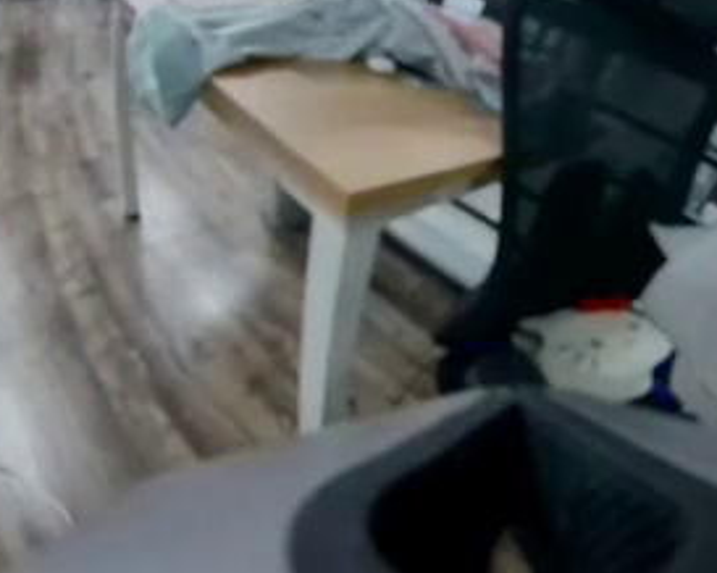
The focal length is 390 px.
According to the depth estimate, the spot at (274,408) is 39.7 inches from the camera.
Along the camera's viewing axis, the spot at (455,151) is 17.1 inches out.
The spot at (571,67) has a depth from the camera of 15.1 inches.
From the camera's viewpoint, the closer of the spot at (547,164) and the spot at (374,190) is the spot at (374,190).
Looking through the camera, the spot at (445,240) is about 58.1 inches away.
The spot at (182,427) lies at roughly 37.1 inches from the camera.
